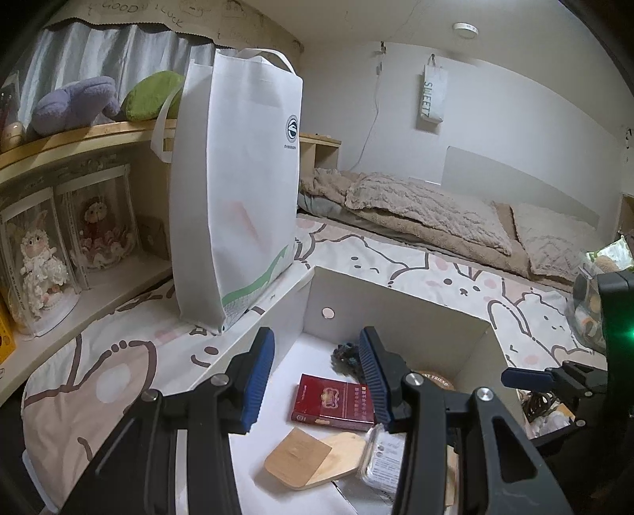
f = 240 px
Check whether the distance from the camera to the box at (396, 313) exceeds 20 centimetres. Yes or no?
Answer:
Yes.
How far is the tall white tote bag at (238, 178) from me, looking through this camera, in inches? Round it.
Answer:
11 inches.
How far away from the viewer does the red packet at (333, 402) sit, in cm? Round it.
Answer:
24 centimetres.
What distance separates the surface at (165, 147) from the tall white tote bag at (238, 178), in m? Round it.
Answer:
0.20 metres.
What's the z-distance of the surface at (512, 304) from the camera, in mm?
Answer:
488 millimetres.
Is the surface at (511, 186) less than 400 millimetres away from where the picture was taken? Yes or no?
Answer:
No.
